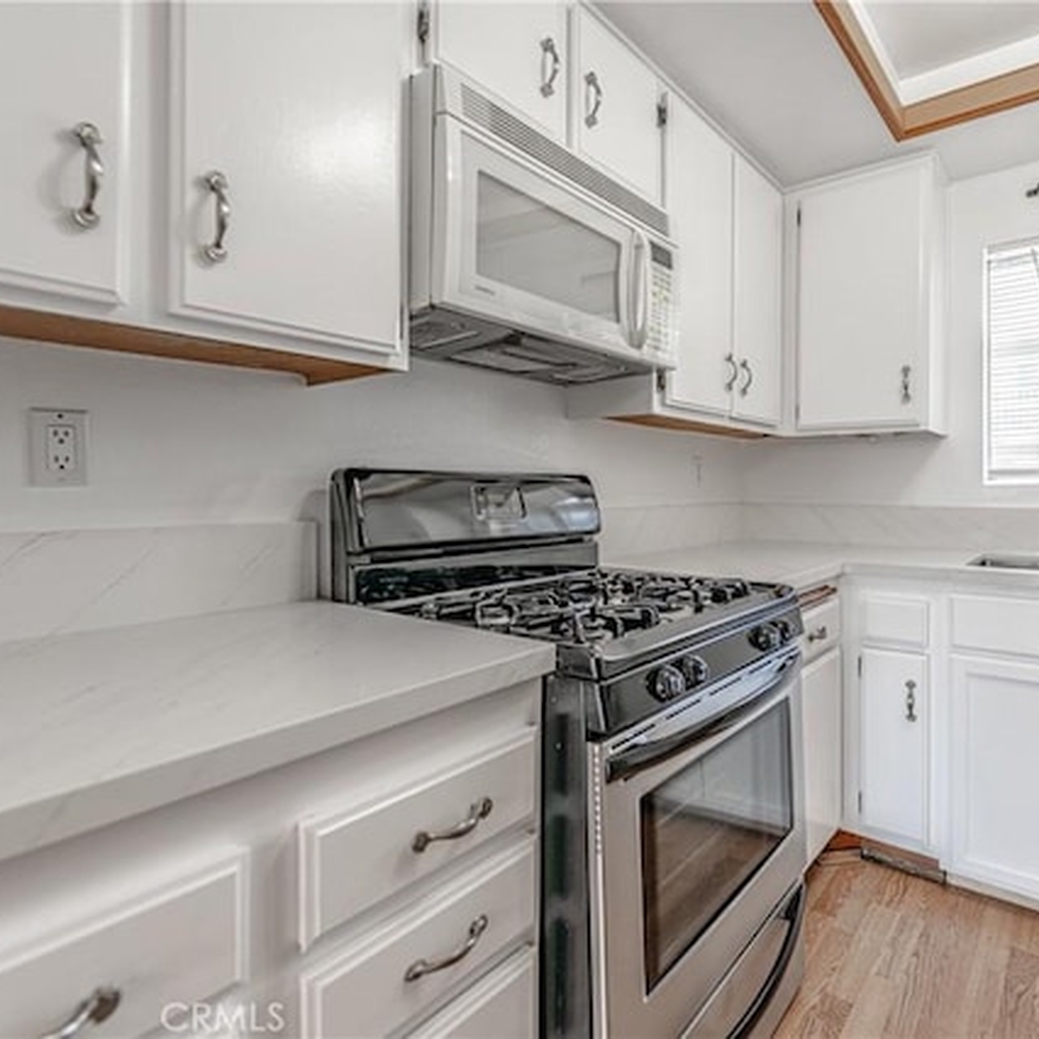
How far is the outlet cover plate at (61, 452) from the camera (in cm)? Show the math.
Endpoints: (57, 408), (57, 487)
Real size ≈ 12.0 cm
Size in the image = 487 − 408 = 79 px
Focal length ≈ 710 px
Depth = focal length × real size ÷ size in the image = 710 × 12.0 ÷ 79 = 107.8 cm
